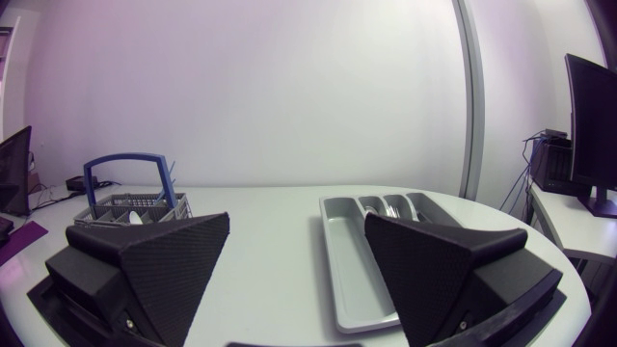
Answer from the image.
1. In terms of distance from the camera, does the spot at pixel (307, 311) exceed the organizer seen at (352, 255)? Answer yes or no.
no
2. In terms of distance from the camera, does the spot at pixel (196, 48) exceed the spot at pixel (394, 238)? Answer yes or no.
yes
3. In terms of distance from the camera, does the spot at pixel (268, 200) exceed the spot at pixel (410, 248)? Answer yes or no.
yes
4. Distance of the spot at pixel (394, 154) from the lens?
79.7 centimeters
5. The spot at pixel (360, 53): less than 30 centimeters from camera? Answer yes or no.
no
